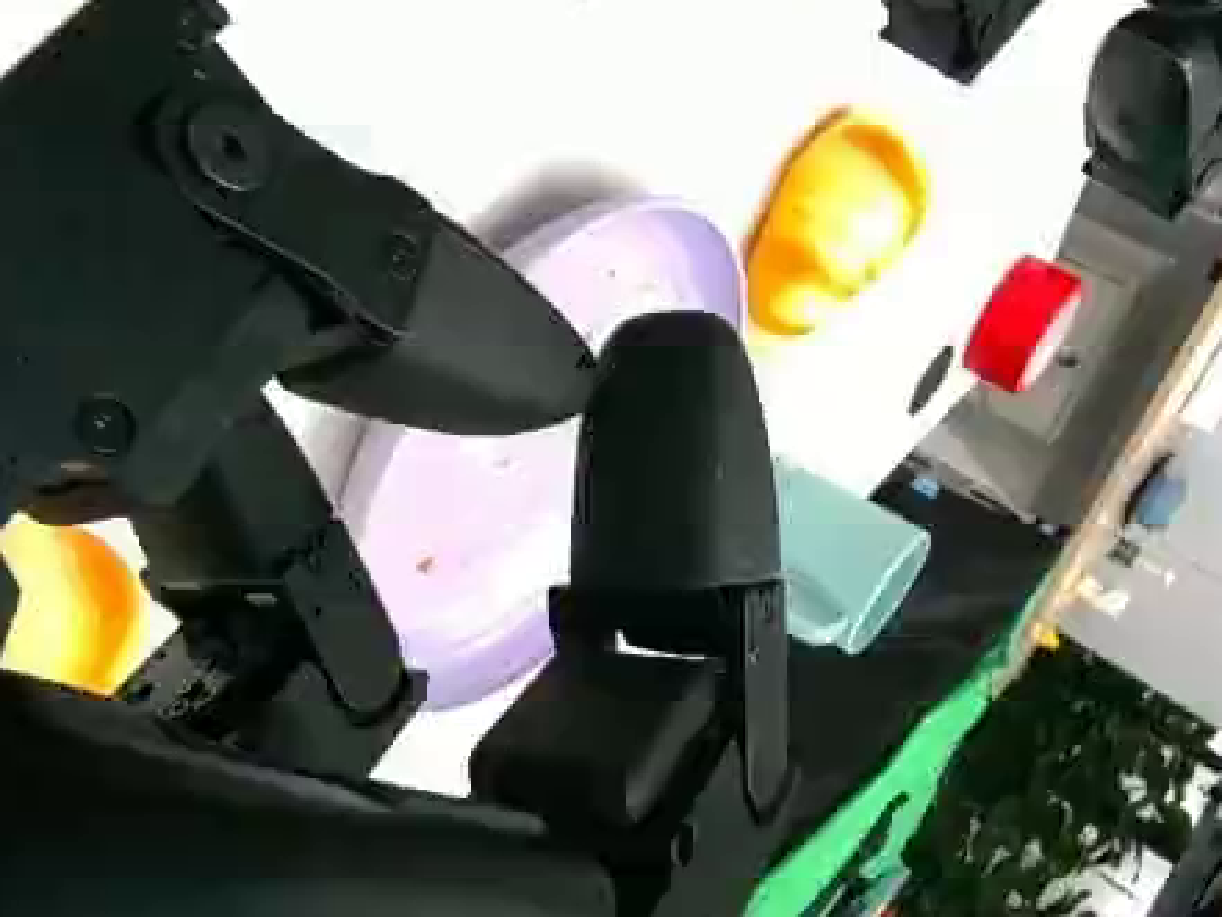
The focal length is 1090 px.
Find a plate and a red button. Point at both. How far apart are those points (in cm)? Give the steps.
Plate: at (666, 259), depth: about 36.9 cm
Red button: at (1026, 322), depth: about 76.7 cm
Difference in the image plane: about 28.0 cm
Depth difference = 76.7 - 36.9 = 39.8 cm
Distance = sqrt(difference in the image plane^2 + depth difference^2) = sqrt(28.0^2 + 39.8^2) = 48.7 cm
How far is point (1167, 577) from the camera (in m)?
2.341
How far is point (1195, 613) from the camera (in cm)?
234.6
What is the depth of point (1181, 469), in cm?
220.8
